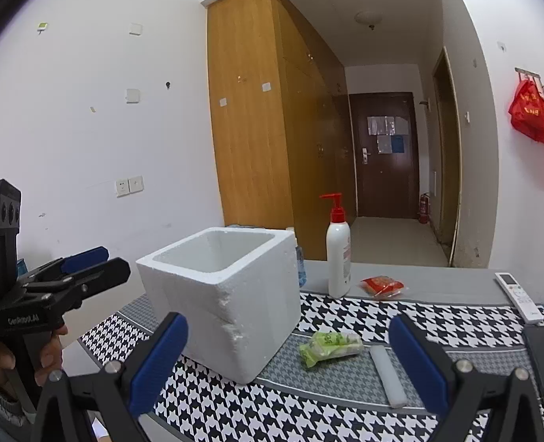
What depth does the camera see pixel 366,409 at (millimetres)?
199 mm.
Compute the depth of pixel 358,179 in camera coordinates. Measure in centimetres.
373.9 cm.
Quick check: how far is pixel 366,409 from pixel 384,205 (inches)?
152.1 in.
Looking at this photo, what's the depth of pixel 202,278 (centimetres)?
23.9 cm.
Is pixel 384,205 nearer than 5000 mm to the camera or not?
Yes.
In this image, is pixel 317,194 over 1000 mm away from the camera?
Yes.
